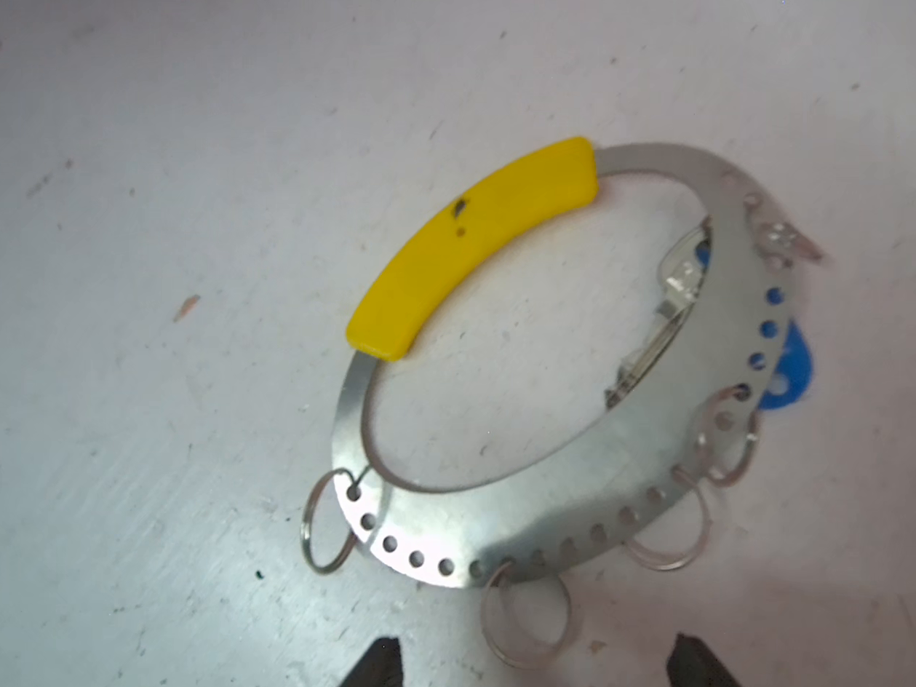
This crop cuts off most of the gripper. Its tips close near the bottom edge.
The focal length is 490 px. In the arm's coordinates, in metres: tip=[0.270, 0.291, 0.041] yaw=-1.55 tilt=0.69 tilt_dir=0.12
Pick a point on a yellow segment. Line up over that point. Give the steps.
Yellow segment: pixel (549, 183)
Going straight down, the gripper lands at: (533, 627)
Error right in the picture ≈ 0.006 m
Error up in the picture ≈ 0.109 m
Picture right, in the arm's axes = (cos(yaw), sin(yaw)) = (cos(-1.55), sin(-1.55)) = (0.021, -1.000)
Picture up, in the arm's axes = (-sin(yaw), cos(yaw)) = (1.000, 0.021)
Move = error right × picture right + error up × picture up = 0.006 × (0.021, -1.000) + 0.109 × (1.000, 0.021) = (0.109, -0.004) m
Goal = tip + move = (0.270, 0.291) + (0.109, -0.004) = (0.379, 0.287) m
Distance to move = √(0.109² + (-0.004)²) = 0.109 m
Lined up already (within 0.02 m)? 0.109 ≥ 0.02, so no
